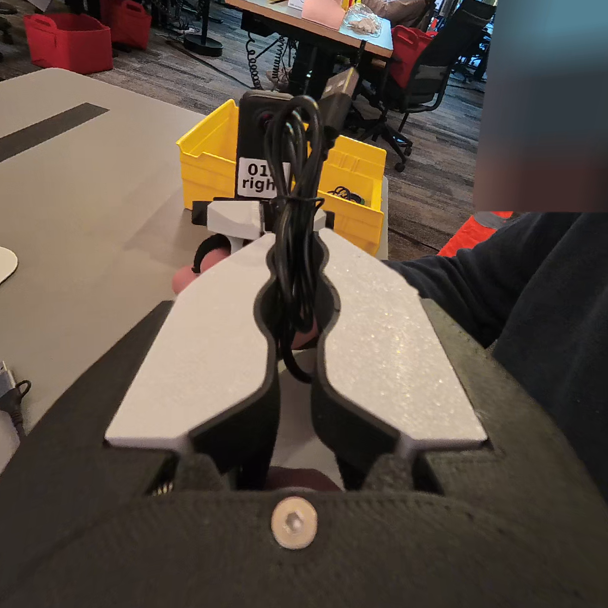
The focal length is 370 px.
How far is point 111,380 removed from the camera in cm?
7.4

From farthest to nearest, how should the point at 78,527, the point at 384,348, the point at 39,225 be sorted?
the point at 39,225 → the point at 384,348 → the point at 78,527

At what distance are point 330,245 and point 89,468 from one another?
0.265ft

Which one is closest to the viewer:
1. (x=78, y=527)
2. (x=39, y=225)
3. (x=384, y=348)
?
(x=78, y=527)

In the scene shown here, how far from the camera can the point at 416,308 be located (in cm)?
9.2

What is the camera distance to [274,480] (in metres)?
0.320

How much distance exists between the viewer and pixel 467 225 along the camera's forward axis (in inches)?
56.54

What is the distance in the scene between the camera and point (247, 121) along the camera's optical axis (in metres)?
0.256

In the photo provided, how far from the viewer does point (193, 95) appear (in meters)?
2.538

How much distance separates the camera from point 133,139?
0.621 m

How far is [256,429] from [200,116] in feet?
2.727

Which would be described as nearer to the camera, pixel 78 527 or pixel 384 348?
pixel 78 527

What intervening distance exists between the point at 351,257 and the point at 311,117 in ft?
0.164

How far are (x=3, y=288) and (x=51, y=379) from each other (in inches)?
4.83

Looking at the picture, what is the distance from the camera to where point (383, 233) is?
624 mm

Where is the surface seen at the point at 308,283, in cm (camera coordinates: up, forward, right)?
(0.8, 12.4, 0.2)

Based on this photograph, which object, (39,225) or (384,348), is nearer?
(384,348)

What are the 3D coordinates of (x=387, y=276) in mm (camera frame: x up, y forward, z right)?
(8, 102, 23)

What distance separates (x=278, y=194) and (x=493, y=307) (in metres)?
0.383

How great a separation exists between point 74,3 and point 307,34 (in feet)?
7.170

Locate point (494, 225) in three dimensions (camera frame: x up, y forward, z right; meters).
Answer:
(0.300, 1.361, 0.702)

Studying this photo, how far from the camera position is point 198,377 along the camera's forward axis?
75 mm
